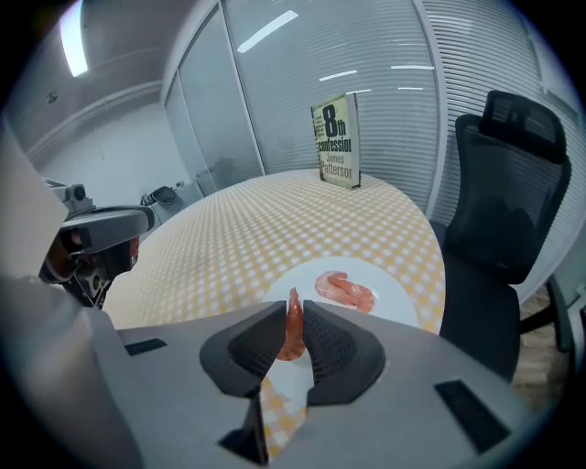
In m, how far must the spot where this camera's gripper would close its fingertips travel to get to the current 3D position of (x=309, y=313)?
0.03

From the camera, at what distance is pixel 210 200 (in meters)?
0.64

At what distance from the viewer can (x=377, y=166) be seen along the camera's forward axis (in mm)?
566

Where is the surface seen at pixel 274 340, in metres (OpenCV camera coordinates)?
(-0.013, 0.074, 0.081)

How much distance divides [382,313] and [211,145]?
1.80 m

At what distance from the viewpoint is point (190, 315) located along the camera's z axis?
14.7 cm

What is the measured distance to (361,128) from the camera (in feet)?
1.67

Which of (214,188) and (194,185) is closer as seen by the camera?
(214,188)

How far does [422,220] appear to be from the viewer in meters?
0.20

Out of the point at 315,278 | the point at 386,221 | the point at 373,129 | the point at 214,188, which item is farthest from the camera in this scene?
the point at 214,188

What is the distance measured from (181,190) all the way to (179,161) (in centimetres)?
66.0

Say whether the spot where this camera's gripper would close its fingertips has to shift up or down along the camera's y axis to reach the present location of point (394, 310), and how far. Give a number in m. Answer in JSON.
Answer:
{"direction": "down", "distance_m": 0.021}

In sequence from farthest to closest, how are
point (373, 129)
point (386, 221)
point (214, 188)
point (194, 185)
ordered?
point (194, 185) → point (214, 188) → point (373, 129) → point (386, 221)

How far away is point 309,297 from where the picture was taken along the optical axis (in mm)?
139

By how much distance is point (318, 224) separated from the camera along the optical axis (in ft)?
0.84

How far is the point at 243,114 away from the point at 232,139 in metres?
0.27

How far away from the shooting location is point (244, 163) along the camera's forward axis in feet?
3.62

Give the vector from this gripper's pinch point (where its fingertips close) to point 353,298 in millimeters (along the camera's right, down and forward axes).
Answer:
(69, 13, 21)

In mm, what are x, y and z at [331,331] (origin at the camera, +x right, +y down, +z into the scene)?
(21, 54, 65)

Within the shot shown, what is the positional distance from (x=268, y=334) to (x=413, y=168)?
0.76 meters

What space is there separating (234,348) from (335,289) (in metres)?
0.12

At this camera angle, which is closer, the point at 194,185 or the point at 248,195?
the point at 248,195

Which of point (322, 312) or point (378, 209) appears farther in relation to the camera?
point (378, 209)

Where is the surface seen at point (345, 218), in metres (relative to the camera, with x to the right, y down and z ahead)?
(0.100, -0.028, 0.254)

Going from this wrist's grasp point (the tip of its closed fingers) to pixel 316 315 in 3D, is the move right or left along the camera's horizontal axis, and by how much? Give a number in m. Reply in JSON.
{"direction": "right", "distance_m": 0.022}

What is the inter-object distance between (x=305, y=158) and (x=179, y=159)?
259.3 cm

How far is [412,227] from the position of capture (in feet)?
0.63
